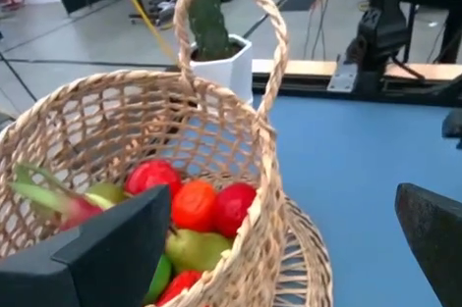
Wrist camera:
Is rightward gripper motion going to take it toward the green pear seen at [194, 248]? (Y/N)

N

Based on this camera view, which vertical direction (down or up) increases the gripper's clearance from the red pepper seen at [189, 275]?

Up

Which side of the jaws is the red pepper on in the picture, left or right?

Left

which way does the fruit seen at [235, 198] move in the image to get to the red pepper, up or down?

Down

